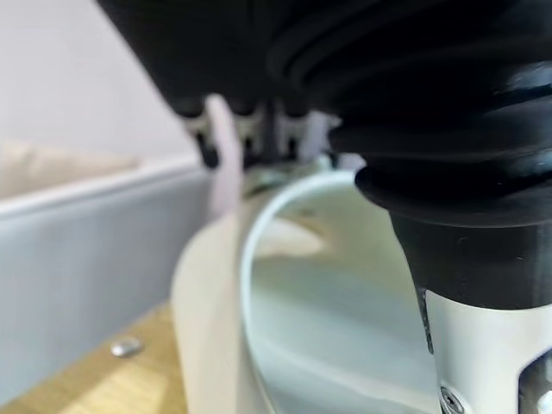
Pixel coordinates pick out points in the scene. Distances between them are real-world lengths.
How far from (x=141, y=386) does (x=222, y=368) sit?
45 mm

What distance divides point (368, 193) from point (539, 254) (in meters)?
0.04

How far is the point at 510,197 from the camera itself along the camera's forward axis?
0.184 feet

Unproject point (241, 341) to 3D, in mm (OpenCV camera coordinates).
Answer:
(-17, 49, 112)

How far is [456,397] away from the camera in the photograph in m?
0.09

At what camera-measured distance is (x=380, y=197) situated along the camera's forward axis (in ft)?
0.24

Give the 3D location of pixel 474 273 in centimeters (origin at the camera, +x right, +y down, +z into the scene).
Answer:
(5.0, 1.3, 7.0)

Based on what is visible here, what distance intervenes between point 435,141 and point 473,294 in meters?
0.04

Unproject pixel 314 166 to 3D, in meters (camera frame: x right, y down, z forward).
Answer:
(0.019, -0.032, 0.155)

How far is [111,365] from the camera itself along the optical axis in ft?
0.44

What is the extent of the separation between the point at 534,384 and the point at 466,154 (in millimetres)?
77

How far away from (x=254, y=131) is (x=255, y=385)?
0.372ft

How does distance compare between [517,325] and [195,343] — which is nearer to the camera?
[517,325]

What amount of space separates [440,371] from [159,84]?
0.443 feet

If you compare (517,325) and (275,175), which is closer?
(517,325)

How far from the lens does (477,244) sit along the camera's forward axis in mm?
67

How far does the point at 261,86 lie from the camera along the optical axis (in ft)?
0.29

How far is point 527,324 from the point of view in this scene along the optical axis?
70mm

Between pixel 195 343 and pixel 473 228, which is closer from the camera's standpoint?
pixel 473 228

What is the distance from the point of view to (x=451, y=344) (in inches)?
3.14

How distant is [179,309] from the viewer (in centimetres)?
13.6
